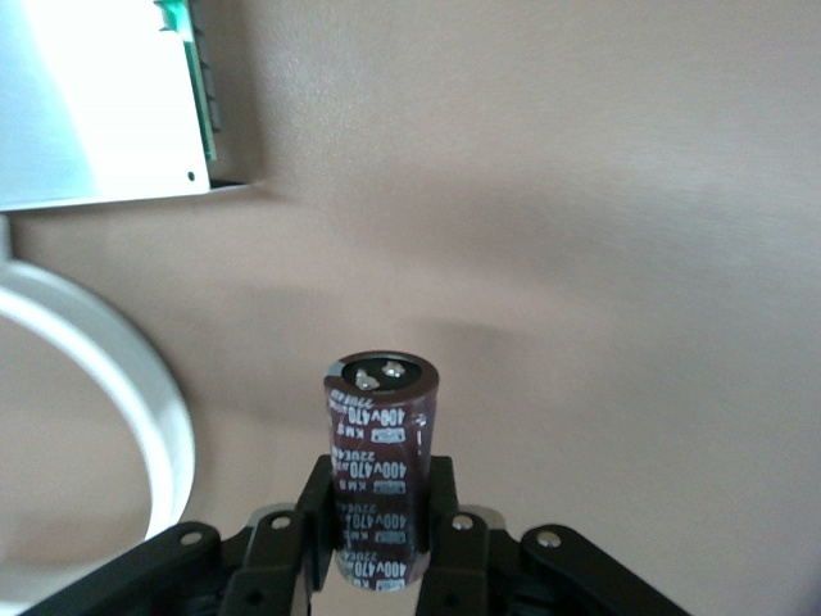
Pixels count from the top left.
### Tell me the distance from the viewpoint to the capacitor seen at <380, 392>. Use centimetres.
12.1

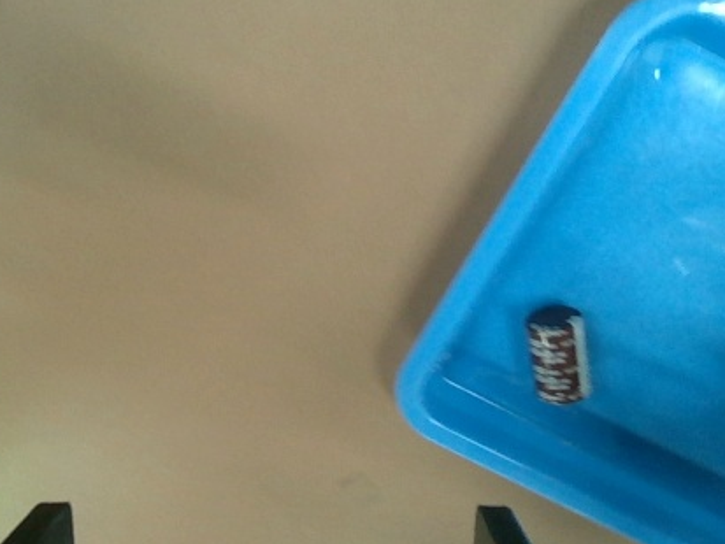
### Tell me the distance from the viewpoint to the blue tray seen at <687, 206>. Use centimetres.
34.0

